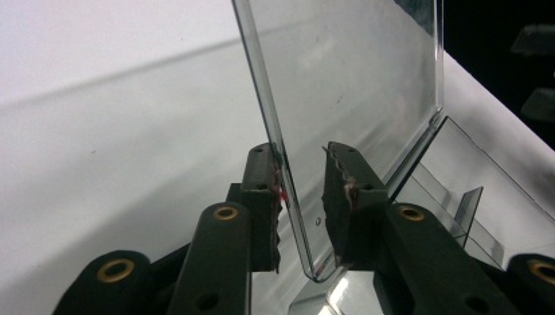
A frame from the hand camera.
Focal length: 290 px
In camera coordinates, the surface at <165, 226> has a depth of 13.9 cm.
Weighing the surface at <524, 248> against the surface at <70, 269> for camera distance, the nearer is the surface at <70, 269>.
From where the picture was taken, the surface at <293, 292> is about 14.8 cm away.
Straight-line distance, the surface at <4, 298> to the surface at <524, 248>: 31.4 cm.
